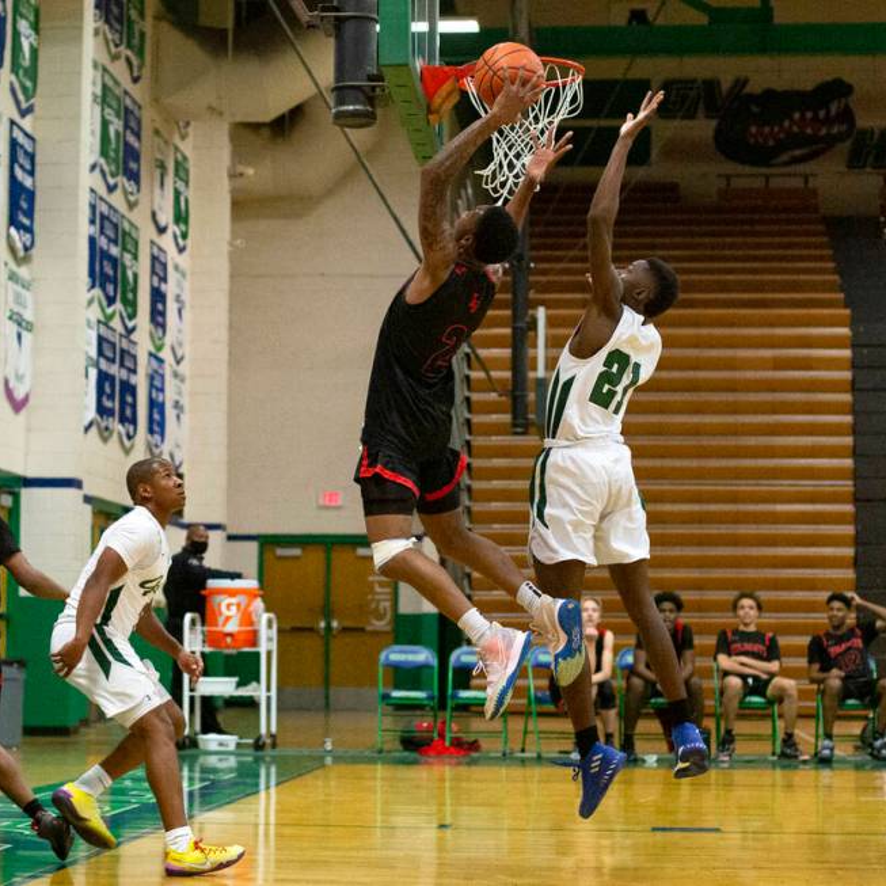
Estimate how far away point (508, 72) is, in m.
6.445
